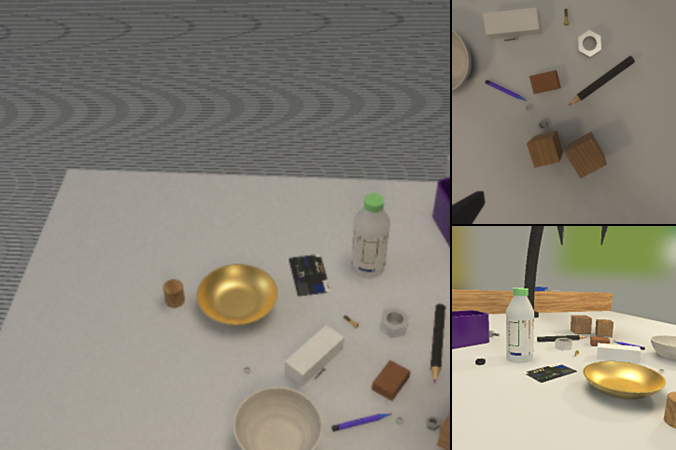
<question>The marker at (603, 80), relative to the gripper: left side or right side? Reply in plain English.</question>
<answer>The answer is right.</answer>
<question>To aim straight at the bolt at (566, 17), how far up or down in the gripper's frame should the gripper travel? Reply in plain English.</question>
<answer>Jog 0.167 metres up.</answer>
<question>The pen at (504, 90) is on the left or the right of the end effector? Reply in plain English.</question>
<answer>Confirmed: left.</answer>
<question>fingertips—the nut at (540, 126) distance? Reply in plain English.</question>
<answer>The nut at (540, 126) is 0.267 metres away.</answer>
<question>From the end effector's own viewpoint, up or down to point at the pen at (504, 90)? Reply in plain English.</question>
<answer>I'd say up.</answer>
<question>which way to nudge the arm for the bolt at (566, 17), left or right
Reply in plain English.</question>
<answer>The answer is left.</answer>
